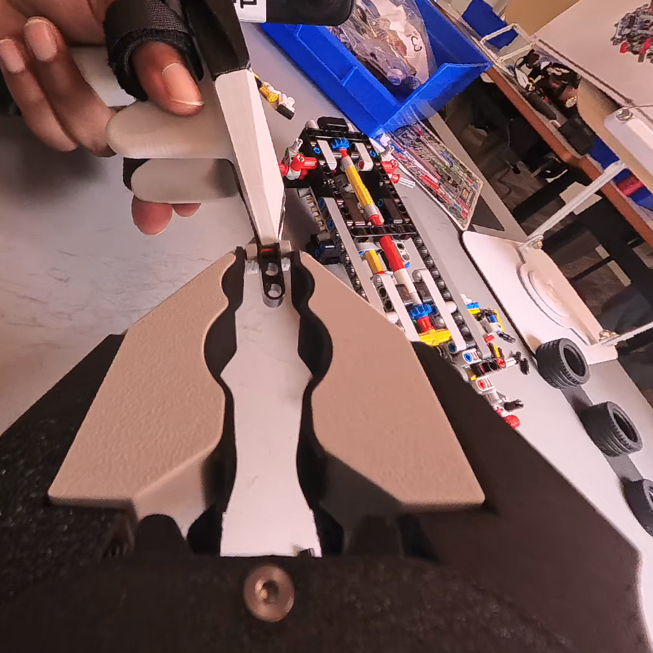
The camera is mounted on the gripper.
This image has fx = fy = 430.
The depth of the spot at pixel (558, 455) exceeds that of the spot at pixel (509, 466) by 29 centimetres.
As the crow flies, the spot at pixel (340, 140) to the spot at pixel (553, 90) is 209 centimetres.
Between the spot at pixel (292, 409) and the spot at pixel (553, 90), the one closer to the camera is the spot at pixel (292, 409).
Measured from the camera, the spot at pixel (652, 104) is 40 centimetres away.
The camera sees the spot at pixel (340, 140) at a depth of 28 centimetres.
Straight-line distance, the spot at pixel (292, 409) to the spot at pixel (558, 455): 24 centimetres.
